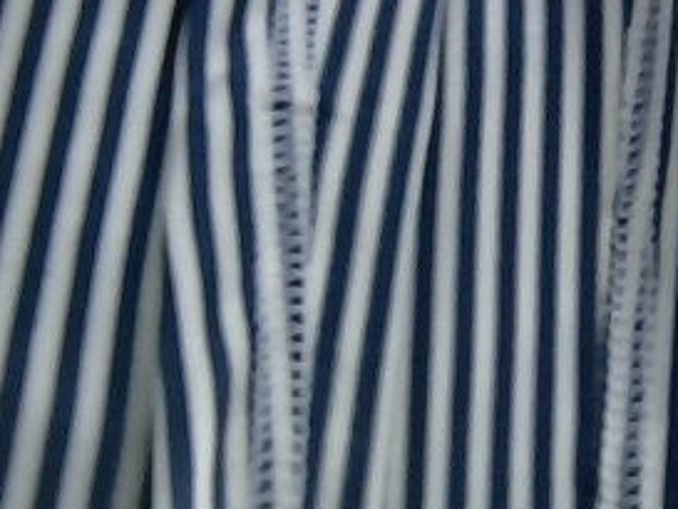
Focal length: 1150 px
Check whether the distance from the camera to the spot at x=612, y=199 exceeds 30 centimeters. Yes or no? no
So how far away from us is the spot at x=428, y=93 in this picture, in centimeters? 17.3
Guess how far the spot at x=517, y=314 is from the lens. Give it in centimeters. 16.2
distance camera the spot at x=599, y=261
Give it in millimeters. 167
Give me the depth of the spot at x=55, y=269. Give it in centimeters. 15.6
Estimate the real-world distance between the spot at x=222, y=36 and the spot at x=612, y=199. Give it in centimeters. 6.1
